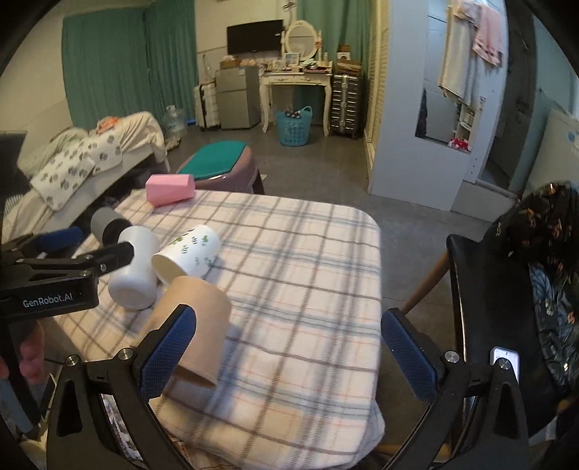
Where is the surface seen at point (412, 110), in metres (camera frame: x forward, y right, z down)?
(0.909, 0.659, -0.712)

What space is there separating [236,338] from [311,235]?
19.1 cm

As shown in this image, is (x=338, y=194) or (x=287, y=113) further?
(x=287, y=113)

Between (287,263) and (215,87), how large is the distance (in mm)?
2813

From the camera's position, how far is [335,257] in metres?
0.312

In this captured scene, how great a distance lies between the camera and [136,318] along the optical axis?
0.239 m

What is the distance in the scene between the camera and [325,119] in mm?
2093

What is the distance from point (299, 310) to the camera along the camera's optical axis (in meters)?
0.255

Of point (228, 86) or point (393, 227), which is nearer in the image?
point (393, 227)

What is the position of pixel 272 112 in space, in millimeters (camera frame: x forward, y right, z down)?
(2397, -207, -1590)

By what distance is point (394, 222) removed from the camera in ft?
3.848

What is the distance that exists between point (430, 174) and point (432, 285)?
0.950 metres

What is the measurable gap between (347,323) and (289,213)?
214 millimetres

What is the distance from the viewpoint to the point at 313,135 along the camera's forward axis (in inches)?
87.19

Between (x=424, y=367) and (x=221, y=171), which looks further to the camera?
(x=221, y=171)

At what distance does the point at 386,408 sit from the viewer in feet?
1.784

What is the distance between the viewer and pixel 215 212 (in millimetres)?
396
